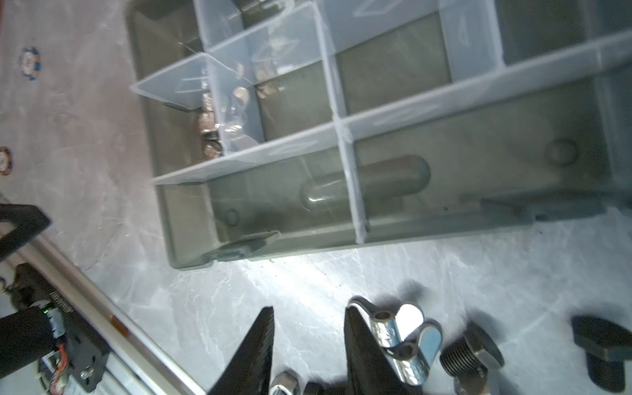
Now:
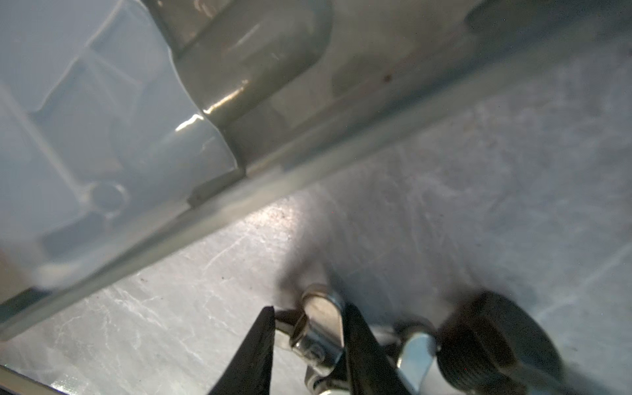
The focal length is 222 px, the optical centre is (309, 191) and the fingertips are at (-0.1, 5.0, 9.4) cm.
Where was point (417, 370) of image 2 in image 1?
[429, 350]
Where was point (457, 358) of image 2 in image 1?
[452, 353]
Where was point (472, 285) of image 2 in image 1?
[466, 318]
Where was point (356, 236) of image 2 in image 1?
[412, 272]
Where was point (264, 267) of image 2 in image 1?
[354, 274]
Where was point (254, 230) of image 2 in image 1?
[357, 252]
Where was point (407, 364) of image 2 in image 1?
[423, 344]
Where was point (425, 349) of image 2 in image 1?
[435, 338]
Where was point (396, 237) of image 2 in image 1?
[432, 279]
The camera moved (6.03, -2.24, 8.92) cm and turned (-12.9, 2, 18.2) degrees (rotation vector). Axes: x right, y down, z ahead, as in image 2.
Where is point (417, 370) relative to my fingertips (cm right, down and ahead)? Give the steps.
Same point in image 1: (429, 350)
Lens distortion: small
With the camera's turn undone = (429, 350) rotated by (12.9, -2, -18.2) degrees = (439, 246)
Disparity in y = 246 − 370 = -124 px
Pixels from centre = 246 − 191 = 55 px
Depth = (focal length × move down − pixels from centre × move ahead) / disparity = (222 × (-2.24) − 55 × 8.92) / (-124) = (-497.28 − 490.6) / (-124) = -987.88 / (-124) = 8.0 cm
Right of the camera ≈ 3.9 cm
Down from the camera ≈ 6.0 cm
From the fingertips = (right, down, depth) − fingertips = (3.9, 6.0, 8.0) − (-0.1, 5.0, 9.4) = (4.0, 1.0, -1.4) cm
Between the fingers? maybe
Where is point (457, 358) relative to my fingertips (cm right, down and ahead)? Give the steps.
Same point in image 1: (452, 353)
Lens distortion: small
With the camera's turn undone = (452, 353) rotated by (12.9, -2, -18.2) degrees = (458, 242)
Disparity in y = 242 − 358 = -116 px
Pixels from centre = 242 − 191 = 51 px
Depth = (focal length × move down − pixels from centre × move ahead) / disparity = (222 × (-2.24) − 51 × 8.92) / (-116) = (-497.28 − 454.92) / (-116) = -952.2 / (-116) = 8.2 cm
Right of the camera ≈ 5.5 cm
Down from the camera ≈ 5.8 cm
From the fingertips = (right, down, depth) − fingertips = (5.5, 5.8, 8.2) − (-0.1, 5.0, 9.4) = (5.6, 0.8, -1.2) cm
Between the fingers? no
